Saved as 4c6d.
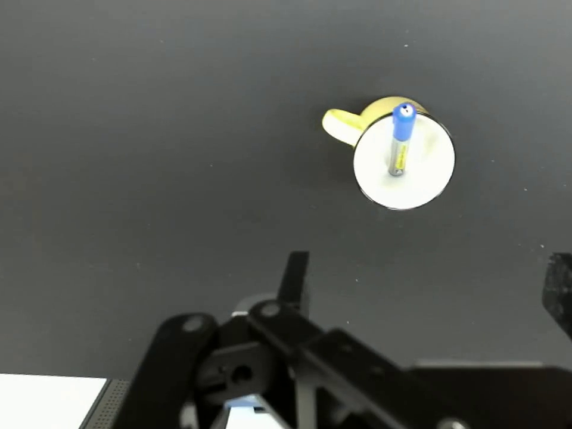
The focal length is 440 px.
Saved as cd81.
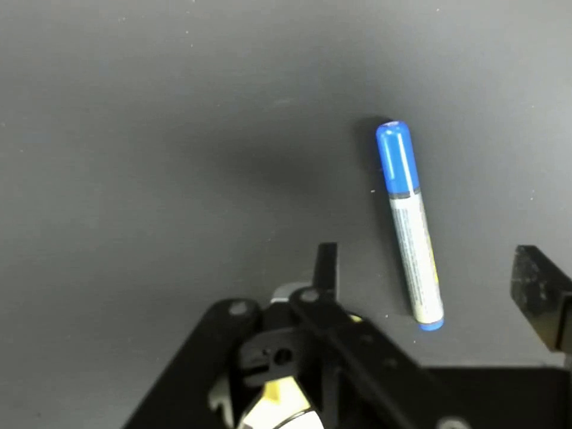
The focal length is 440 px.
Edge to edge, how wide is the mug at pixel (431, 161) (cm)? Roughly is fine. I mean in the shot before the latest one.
9 cm.
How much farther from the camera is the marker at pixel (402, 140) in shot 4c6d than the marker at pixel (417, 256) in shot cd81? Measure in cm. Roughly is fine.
13 cm.
